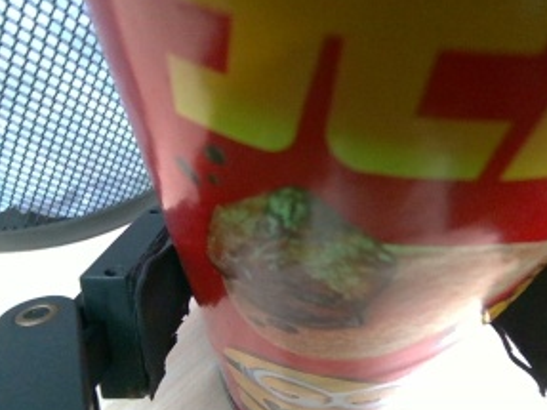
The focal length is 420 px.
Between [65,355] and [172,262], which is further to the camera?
[172,262]

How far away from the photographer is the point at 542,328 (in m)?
0.08

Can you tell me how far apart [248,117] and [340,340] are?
1.50 inches

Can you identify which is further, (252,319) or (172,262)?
(172,262)

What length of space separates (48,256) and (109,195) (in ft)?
0.14

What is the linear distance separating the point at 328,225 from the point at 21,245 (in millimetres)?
168

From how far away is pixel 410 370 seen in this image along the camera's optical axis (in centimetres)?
7.2

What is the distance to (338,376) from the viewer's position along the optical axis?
2.75 inches

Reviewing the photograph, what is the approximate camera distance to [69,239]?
180 millimetres

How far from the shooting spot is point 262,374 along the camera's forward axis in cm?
7.7

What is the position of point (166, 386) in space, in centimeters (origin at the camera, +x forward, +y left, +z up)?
(14.9, 3.8, -6.5)

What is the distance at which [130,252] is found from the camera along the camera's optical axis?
7.8 centimetres

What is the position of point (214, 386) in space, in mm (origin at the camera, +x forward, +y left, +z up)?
(149, 21, -65)

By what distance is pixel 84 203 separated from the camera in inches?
6.63

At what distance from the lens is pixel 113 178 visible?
165 mm

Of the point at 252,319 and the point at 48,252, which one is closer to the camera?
the point at 252,319

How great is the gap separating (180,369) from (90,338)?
0.09 m
